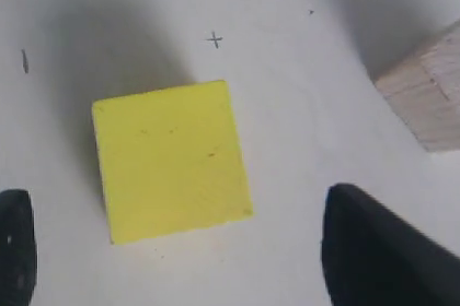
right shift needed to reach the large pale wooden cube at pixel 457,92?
Yes.

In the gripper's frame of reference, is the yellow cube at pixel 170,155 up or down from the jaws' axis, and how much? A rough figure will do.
Down 4 centimetres.

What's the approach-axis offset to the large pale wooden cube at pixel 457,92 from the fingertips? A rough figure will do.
14 centimetres.

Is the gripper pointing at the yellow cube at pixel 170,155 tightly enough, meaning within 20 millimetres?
No.

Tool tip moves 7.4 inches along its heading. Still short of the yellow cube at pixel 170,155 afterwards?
No.

